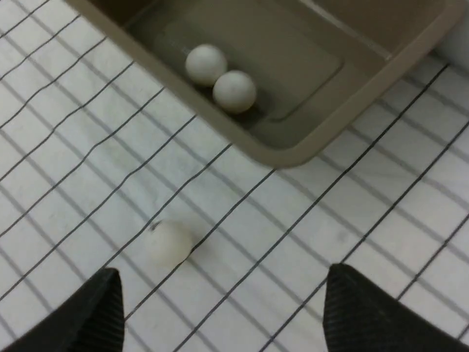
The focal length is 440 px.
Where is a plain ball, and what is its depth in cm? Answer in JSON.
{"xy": [205, 61], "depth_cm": 42.3}
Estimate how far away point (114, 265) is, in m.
0.394
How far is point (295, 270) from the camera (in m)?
0.368
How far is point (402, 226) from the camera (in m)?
0.369
